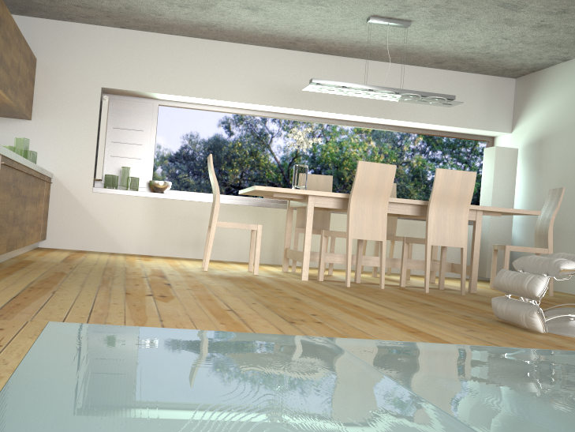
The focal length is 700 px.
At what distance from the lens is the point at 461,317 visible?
4120 mm

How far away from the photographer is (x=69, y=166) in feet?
24.4

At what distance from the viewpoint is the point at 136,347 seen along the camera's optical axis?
230cm

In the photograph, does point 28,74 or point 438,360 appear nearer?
point 438,360

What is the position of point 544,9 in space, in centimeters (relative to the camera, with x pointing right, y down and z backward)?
(217, -174, -605)

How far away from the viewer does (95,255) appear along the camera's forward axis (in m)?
6.82

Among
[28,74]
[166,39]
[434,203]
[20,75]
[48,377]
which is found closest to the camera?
[48,377]

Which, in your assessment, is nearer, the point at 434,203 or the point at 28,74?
the point at 434,203

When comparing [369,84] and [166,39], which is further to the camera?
[369,84]

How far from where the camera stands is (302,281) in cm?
580

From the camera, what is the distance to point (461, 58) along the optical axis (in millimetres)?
7858

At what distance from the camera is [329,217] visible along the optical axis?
7.33 m

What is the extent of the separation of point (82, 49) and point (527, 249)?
499cm

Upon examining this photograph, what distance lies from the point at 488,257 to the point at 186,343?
20.4ft

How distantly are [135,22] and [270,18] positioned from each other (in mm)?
1508

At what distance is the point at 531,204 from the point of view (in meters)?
8.08

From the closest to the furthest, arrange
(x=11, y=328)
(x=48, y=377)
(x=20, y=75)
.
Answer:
(x=48, y=377) → (x=11, y=328) → (x=20, y=75)

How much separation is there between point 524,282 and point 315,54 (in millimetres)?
4926

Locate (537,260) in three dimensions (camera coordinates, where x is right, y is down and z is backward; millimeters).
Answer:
(1364, 241, -3914)

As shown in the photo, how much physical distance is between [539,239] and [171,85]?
13.6 ft

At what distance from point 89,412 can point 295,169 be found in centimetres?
494

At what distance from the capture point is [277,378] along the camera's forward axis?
2040 millimetres

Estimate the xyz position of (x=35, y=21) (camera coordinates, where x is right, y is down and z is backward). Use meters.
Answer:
(-2.70, -2.08, -7.33)
